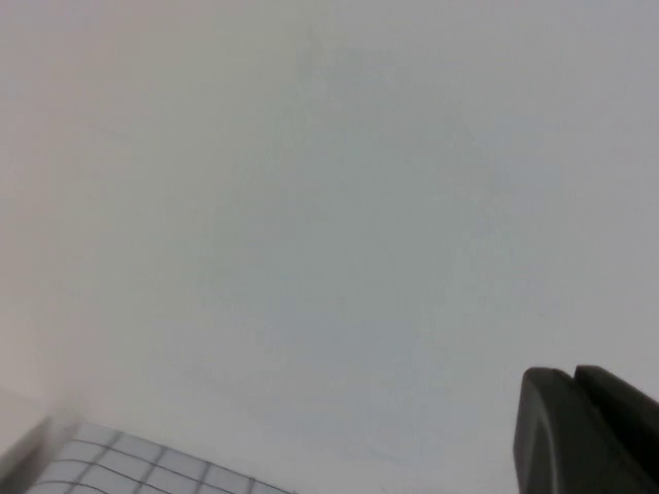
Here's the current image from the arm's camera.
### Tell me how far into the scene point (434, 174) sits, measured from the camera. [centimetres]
roughly 62.4 centimetres

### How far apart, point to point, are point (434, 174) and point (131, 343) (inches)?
roughly 14.1 inches

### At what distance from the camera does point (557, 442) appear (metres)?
roughly 0.086 metres

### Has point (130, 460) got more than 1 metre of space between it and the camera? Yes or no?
no

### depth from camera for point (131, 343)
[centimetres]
roughly 66.1 centimetres

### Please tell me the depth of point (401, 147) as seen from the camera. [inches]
roughly 24.3 inches

